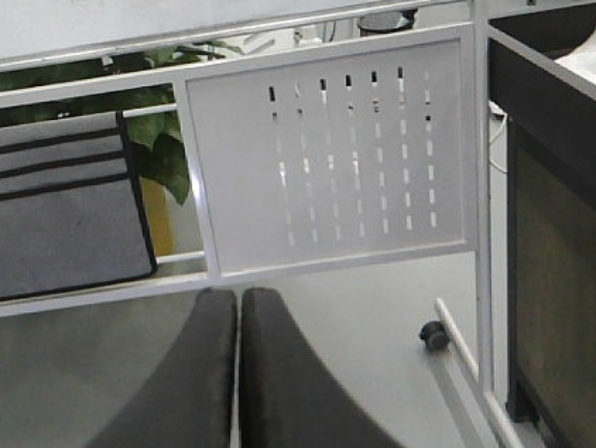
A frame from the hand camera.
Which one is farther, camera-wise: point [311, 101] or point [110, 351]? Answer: Point [110, 351] is the farther one.
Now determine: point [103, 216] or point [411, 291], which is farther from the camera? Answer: Probably point [411, 291].
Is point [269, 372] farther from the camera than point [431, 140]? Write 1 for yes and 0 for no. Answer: 0
